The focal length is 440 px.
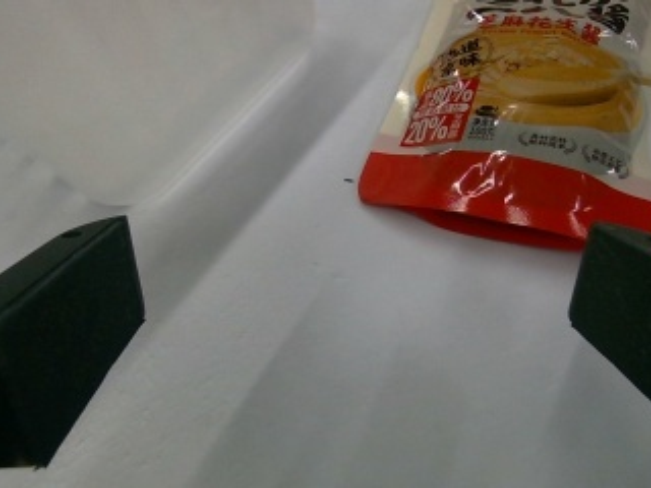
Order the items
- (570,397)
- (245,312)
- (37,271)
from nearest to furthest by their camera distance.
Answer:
(37,271)
(570,397)
(245,312)

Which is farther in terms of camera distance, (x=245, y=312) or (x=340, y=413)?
(x=245, y=312)

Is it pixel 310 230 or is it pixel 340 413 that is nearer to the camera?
pixel 340 413

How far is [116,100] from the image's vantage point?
140 mm

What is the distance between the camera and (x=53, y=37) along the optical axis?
0.115 m

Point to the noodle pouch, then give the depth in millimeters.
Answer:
(513, 123), 144 millimeters

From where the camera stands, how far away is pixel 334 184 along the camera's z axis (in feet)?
0.551

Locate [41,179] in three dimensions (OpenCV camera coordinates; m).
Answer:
(-0.126, -0.028, 0.194)

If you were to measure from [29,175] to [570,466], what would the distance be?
230 millimetres

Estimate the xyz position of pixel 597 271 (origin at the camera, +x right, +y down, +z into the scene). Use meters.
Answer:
(0.050, 0.005, 0.080)

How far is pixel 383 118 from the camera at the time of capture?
0.593 feet

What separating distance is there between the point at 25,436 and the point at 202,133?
0.137 m

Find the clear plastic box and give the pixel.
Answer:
(100, 92)

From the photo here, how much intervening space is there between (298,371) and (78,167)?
0.103 meters

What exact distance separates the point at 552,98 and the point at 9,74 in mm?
162

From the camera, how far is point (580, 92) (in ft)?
0.482

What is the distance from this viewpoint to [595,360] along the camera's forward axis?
12.3 centimetres

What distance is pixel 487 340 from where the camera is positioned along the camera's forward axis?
5.13 inches

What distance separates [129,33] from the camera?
0.425ft
